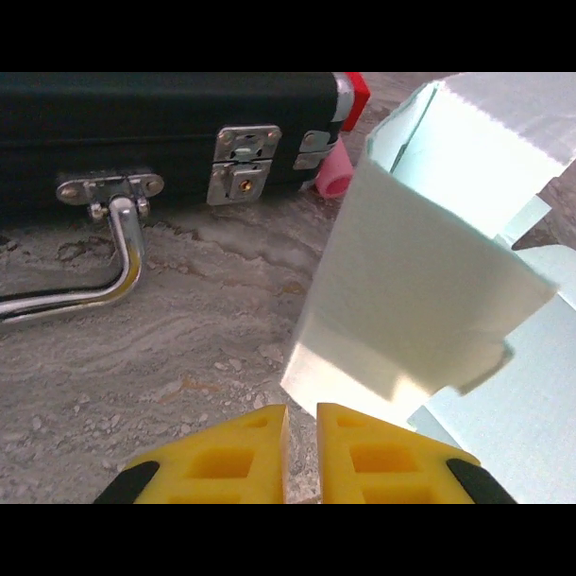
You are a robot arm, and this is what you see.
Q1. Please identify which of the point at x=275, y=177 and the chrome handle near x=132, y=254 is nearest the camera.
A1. The chrome handle near x=132, y=254

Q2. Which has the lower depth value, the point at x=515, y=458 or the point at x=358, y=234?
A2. The point at x=358, y=234

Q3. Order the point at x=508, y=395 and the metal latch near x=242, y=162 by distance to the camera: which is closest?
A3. The metal latch near x=242, y=162

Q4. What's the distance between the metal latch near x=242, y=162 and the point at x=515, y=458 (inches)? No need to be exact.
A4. 7 inches

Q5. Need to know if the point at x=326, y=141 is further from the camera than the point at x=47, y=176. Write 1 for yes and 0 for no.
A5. 1

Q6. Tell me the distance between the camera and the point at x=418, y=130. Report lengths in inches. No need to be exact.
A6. 4 inches

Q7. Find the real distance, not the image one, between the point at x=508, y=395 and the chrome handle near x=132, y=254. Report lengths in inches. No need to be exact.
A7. 7 inches

